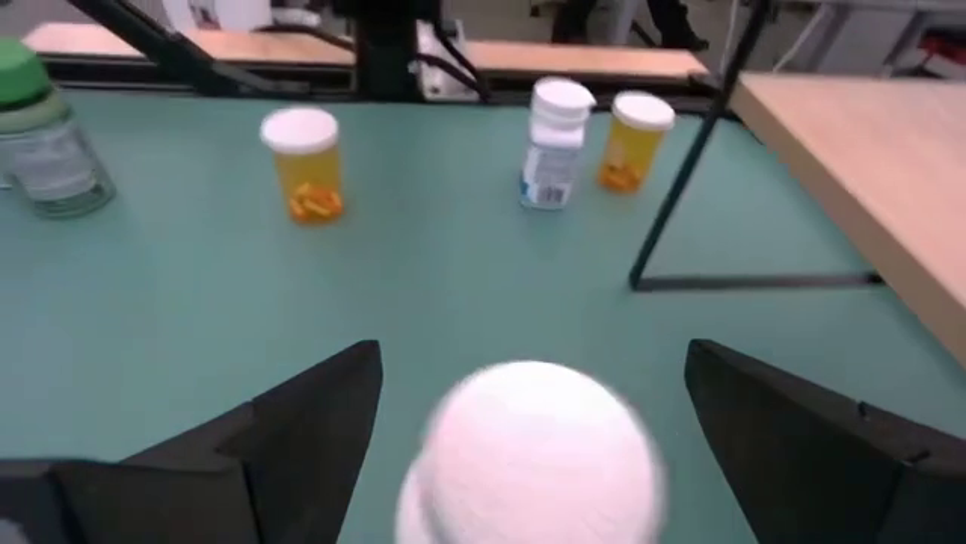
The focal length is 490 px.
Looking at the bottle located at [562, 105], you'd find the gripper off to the left in this shot.
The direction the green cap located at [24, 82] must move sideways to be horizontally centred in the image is right.
